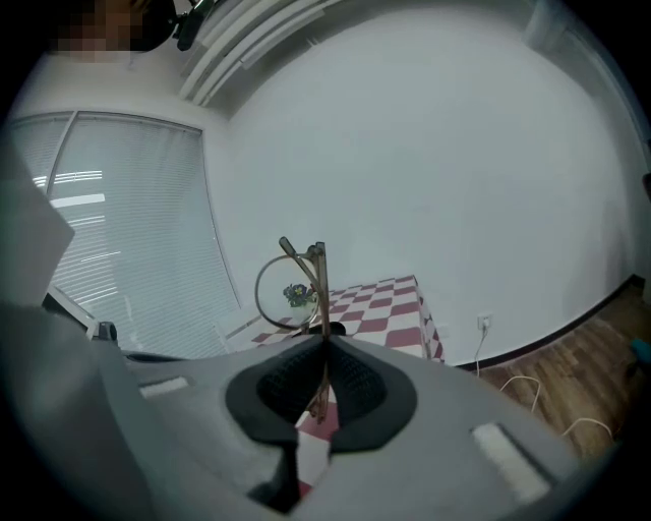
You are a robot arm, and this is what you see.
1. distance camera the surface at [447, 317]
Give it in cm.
64.8 cm.
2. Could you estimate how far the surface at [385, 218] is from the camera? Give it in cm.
70.1 cm.
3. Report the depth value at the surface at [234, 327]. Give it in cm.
81.2 cm.
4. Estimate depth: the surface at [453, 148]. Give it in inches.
19.2 in.
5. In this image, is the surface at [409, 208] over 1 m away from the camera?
No.
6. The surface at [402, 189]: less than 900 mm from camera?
Yes.
